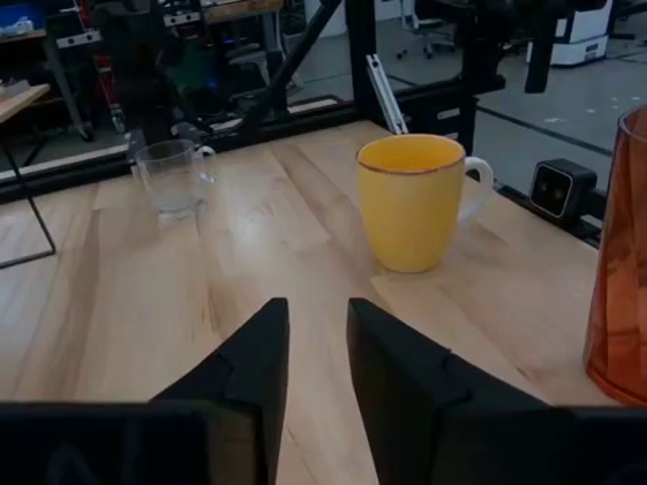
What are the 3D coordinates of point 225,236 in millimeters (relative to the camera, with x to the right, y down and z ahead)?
(-113, -7, 494)

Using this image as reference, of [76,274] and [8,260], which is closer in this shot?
[76,274]

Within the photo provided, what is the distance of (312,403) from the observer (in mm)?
290

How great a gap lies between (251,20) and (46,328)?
3189 mm

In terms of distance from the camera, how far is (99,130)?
13.731 ft

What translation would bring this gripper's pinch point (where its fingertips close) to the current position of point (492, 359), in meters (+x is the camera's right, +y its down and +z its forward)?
(0.116, 0.061, 0.202)

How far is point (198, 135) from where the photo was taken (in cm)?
74.8

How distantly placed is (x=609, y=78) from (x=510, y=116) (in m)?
1.251

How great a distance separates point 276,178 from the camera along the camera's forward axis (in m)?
0.624

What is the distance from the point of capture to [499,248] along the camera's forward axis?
425 mm

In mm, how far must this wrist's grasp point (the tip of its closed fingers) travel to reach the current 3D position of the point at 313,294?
281

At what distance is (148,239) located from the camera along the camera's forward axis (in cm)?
50.6

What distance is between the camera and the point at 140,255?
476 mm

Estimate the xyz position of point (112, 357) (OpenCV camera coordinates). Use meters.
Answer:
(-0.172, 0.094, 0.340)

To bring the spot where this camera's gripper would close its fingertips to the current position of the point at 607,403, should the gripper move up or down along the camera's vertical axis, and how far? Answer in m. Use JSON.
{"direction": "down", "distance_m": 0.077}

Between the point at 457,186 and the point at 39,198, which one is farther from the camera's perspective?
the point at 39,198

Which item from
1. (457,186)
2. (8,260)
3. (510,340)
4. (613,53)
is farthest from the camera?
(613,53)

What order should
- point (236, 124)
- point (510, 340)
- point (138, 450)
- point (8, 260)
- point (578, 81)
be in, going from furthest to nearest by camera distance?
1. point (578, 81)
2. point (236, 124)
3. point (8, 260)
4. point (510, 340)
5. point (138, 450)

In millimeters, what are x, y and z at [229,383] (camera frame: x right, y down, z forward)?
(-14, 21, 62)

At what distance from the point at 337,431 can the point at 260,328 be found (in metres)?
0.213

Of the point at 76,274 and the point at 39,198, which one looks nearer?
the point at 76,274

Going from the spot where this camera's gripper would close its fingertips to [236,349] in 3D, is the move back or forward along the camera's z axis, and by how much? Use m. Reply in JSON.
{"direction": "back", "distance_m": 0.036}

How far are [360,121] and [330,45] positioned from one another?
12.240 ft

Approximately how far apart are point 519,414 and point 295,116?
807mm

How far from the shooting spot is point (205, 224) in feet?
1.713

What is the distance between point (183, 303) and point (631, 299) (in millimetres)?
330

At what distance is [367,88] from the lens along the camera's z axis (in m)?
0.788
